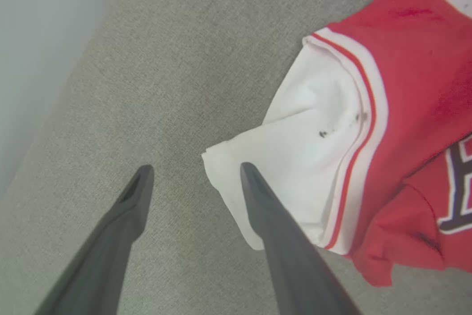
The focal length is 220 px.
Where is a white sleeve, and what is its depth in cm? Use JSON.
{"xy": [295, 148], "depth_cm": 15.1}
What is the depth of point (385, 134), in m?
0.13
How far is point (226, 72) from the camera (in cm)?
17.5
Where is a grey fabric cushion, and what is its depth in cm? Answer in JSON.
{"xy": [176, 78], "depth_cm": 18.6}
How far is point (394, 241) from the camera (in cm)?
12.1
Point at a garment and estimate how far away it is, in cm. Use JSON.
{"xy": [412, 47], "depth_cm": 13.0}
